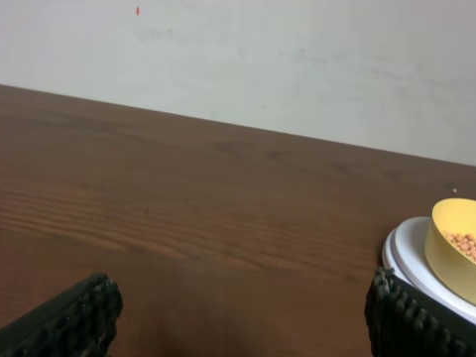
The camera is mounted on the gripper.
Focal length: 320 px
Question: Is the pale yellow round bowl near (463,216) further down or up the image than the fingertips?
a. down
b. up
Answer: b.

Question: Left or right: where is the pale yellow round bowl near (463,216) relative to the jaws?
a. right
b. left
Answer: a.

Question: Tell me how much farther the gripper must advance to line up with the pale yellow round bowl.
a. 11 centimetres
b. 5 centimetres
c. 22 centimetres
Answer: c.

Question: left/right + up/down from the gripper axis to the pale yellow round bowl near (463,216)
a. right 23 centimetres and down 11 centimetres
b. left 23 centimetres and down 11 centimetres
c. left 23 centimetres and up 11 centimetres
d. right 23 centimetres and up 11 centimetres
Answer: a.

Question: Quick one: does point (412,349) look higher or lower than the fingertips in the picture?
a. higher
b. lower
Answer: b.

